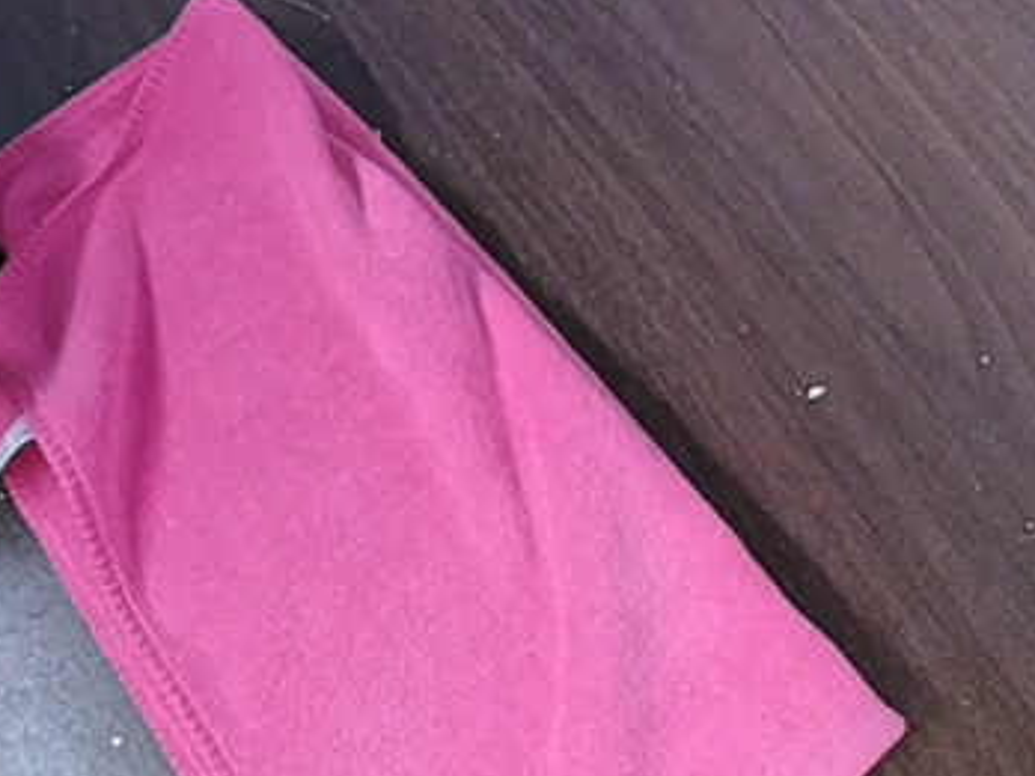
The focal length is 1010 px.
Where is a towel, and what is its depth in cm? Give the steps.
Pixel: (400, 563)
Edge pixels: (145, 719), (565, 346)
Size in the image = sqrt((565 - 145)**2 + (719 - 346)**2) = 562 px
Real size ~ 14.6 cm
Depth = focal length * real size / size in the image = 1010 * 14.6 / 562 = 26.2 cm
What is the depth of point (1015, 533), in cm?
23.9
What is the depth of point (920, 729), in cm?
22.3
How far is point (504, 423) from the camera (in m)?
0.254
